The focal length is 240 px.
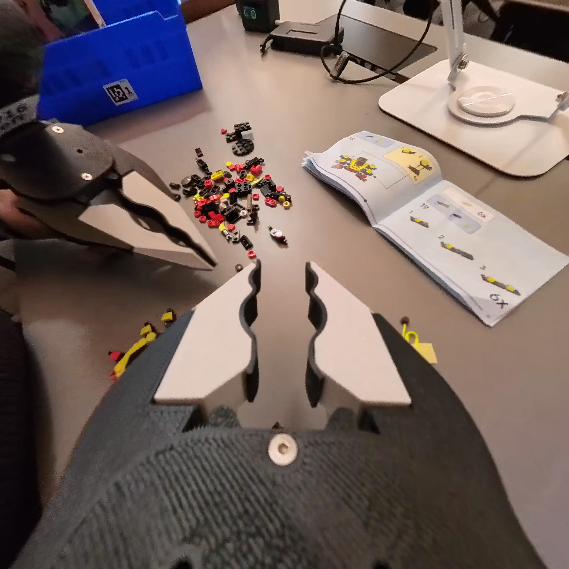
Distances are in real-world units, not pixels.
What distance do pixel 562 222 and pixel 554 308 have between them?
0.10m

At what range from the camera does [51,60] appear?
1.103 feet

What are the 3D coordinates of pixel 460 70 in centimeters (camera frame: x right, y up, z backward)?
(25.1, 30.4, -34.0)

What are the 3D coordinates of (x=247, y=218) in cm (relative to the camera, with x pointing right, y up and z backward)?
(-4.4, 7.8, -28.0)

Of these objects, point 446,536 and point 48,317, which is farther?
point 48,317

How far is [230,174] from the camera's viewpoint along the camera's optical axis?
12.31 inches

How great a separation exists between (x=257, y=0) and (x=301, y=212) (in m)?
0.51

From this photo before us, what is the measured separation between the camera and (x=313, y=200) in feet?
0.92

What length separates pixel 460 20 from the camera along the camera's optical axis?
0.913ft

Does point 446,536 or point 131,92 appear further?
point 131,92

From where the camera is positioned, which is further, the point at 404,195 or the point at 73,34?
the point at 73,34

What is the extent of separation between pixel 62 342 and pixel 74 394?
0.06 m

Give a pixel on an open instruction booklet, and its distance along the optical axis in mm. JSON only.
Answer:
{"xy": [431, 209], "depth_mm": 247}

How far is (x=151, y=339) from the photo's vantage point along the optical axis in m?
0.21

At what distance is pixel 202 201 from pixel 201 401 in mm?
275

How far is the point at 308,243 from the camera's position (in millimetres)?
254

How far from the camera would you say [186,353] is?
7.6 cm

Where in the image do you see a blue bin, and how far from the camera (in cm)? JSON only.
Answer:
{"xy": [117, 61], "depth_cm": 36.1}

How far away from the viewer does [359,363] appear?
7.3 centimetres
